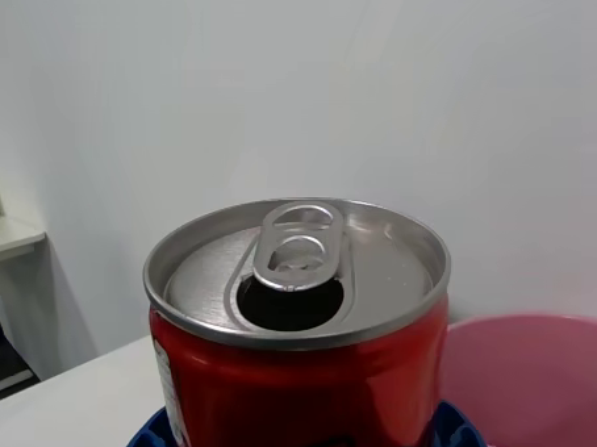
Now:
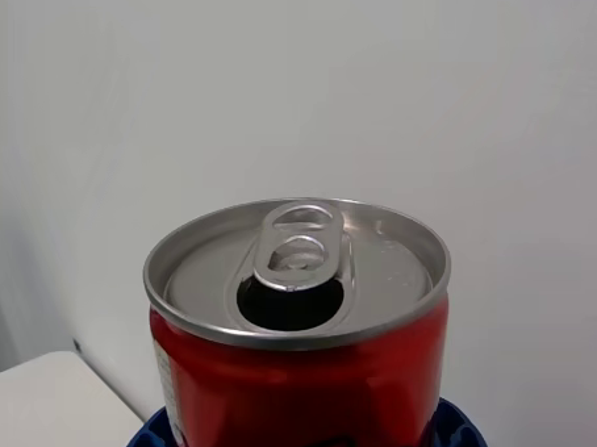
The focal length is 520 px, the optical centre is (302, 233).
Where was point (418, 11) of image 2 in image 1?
[387, 55]
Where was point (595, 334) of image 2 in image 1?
[483, 193]
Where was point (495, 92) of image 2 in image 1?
[425, 88]
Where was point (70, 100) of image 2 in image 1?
[175, 134]
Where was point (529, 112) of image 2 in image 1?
[440, 94]
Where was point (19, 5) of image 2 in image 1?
[133, 75]
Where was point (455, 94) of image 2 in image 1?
[408, 91]
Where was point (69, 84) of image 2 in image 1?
[174, 123]
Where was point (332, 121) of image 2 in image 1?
[351, 115]
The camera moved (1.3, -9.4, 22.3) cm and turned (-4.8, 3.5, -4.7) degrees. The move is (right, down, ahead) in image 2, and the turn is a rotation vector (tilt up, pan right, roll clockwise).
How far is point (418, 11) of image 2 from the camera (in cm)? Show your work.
Match in image 1: (387, 55)
Lens distortion: small
Without the rotation = (387, 55) rotated by (4.8, -3.5, 4.7) degrees = (373, 13)
Shift in x = 373 - 418 = -45 px
Pixels from centre = 373 - 302 = 71 px
Depth = (focal length * move right - pixels from centre * move ahead) / shift = (520 * 1.3 - 71 * 22.3) / (-45) = (676 - 1583.3) / (-45) = -907.3 / (-45) = 20.2 cm
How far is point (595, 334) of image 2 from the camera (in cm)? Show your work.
Match in image 1: (483, 193)
Lens distortion: small
Without the rotation = (483, 193) rotated by (4.8, -3.5, 4.7) degrees = (454, 164)
Shift in y = 164 - 334 = -170 px
Pixels from centre = 164 - 233 = -69 px
Depth = (focal length * move down - pixels from centre * move ahead) / shift = (520 * (-9.4) - (-69) * 22.3) / (-170) = (-4888 - (-1538.7)) / (-170) = -3349.3 / (-170) = 19.7 cm
